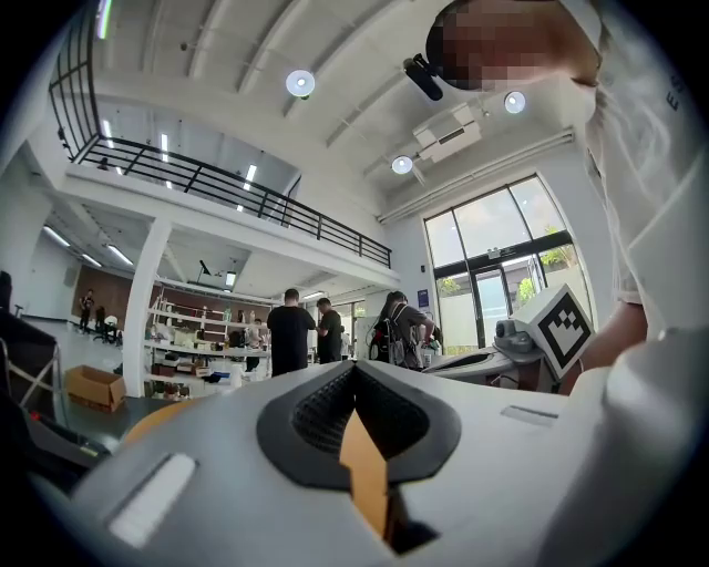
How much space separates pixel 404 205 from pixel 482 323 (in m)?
3.760

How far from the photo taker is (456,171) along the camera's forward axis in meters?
3.607

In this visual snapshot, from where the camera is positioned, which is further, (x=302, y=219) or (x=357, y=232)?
(x=357, y=232)

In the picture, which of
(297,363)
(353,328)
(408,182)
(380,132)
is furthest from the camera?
(353,328)

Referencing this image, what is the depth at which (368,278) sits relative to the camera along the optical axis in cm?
400.2

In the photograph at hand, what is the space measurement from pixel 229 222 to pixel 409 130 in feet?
14.741

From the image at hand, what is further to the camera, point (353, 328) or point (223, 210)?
point (353, 328)

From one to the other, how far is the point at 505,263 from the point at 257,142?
6220 mm

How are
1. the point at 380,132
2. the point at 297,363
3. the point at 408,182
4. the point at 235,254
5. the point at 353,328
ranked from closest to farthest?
the point at 297,363 < the point at 235,254 < the point at 380,132 < the point at 408,182 < the point at 353,328

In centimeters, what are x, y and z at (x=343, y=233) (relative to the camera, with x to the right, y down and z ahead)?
(-25.9, -116.4, 392.7)

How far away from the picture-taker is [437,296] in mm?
4103

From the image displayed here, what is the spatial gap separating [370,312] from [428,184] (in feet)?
14.101

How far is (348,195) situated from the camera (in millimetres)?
4407

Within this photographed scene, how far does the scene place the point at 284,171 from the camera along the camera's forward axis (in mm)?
4097

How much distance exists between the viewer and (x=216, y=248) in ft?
8.713

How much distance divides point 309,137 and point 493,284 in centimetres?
591.2

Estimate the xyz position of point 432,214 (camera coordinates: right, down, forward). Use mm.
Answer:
(2364, -2044, 4619)

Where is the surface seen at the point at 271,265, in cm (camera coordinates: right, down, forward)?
(-176.1, -34.5, 334.1)

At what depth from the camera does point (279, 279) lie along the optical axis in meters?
4.292

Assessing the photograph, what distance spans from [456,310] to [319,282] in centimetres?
361.7

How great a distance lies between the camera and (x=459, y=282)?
12.555ft

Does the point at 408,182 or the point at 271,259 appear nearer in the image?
the point at 271,259

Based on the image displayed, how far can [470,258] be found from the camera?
3.697m
